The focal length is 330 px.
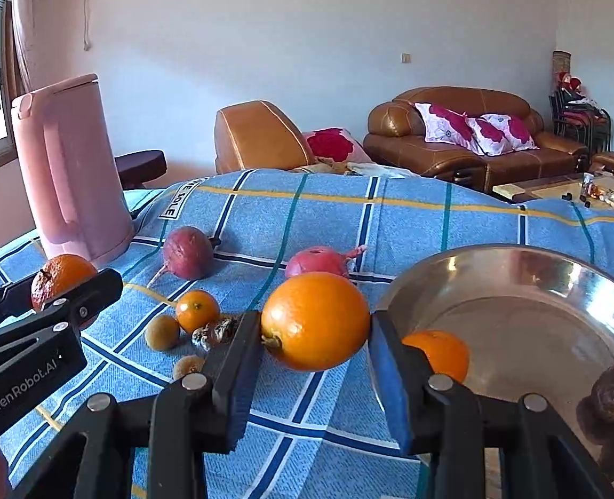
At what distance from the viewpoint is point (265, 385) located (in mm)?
202

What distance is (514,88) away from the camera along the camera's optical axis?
2.782 m

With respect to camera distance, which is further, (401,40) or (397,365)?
(401,40)

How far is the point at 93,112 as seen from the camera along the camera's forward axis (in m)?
0.298

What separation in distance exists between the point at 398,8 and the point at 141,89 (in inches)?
85.86

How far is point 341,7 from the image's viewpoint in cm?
205.6

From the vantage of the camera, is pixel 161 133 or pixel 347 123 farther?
pixel 347 123

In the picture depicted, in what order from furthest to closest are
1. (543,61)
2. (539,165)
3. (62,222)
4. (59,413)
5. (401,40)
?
1. (543,61)
2. (401,40)
3. (539,165)
4. (62,222)
5. (59,413)

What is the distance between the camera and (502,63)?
262.7 cm

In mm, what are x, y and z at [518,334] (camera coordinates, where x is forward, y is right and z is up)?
(211, 164, -69)

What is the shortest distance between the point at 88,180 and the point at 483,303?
425 millimetres

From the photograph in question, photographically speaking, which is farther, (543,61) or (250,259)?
(543,61)

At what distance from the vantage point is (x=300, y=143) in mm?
1228

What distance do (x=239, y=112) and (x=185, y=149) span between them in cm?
110.7

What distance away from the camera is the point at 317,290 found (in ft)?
0.349

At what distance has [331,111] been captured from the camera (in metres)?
2.428

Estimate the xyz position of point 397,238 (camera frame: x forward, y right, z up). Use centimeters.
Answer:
(30.0, 8.5, 1.0)

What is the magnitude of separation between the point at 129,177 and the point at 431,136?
1.986 metres

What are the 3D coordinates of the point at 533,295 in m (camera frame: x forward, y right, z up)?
(0.236, 0.198, -0.043)

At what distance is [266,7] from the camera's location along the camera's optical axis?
6.291 feet

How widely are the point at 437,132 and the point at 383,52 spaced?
0.884m

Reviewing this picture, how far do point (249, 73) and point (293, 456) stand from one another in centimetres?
245.0

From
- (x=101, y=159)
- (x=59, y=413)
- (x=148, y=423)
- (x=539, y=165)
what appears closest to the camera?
(x=148, y=423)
